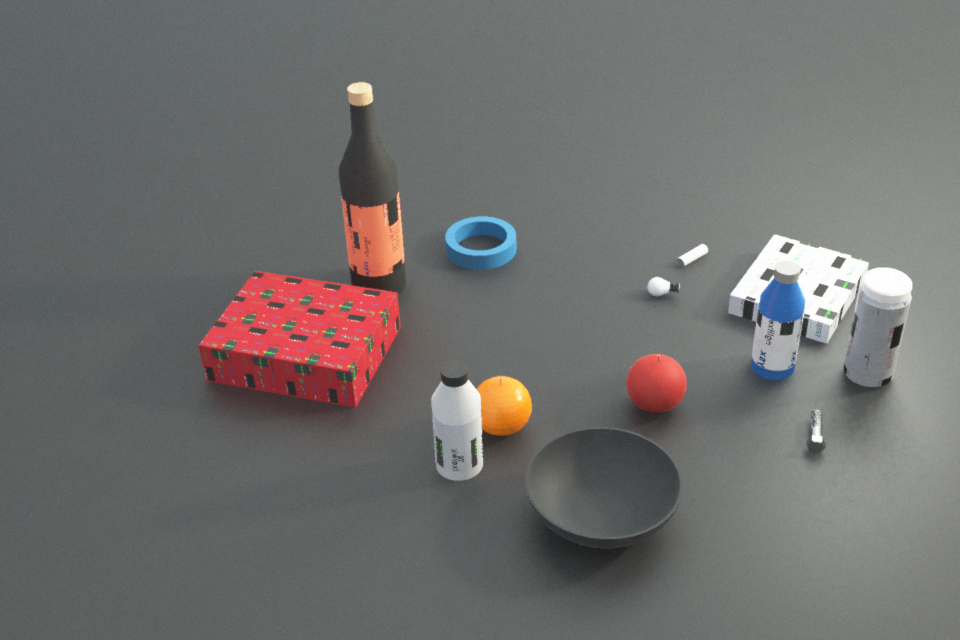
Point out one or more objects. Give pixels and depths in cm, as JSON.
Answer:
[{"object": "bottle", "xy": [779, 323], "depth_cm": 145.6}, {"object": "box", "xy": [301, 338], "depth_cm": 150.8}]

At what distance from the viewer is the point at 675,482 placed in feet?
4.34

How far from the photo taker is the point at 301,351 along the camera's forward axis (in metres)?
1.49

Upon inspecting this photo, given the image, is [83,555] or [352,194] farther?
[352,194]

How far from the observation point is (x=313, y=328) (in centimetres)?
152.3

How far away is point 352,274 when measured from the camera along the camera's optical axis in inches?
65.43

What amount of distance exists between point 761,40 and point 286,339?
122.2 centimetres

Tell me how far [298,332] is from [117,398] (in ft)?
0.79

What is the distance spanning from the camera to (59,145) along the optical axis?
80.33 inches

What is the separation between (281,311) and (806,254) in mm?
715

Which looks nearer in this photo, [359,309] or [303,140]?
[359,309]

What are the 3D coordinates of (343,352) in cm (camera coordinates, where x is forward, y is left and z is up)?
(148.4, 16.7, -4.0)

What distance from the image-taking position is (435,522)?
4.383 ft

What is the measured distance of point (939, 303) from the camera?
63.89 inches

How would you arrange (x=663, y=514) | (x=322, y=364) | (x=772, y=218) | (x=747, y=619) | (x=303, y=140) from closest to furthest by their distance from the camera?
(x=747, y=619) < (x=663, y=514) < (x=322, y=364) < (x=772, y=218) < (x=303, y=140)

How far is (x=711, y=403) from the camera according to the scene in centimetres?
147.8

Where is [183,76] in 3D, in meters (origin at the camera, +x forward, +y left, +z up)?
(2.234, 0.545, 0.448)

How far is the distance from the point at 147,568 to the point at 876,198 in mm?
1183
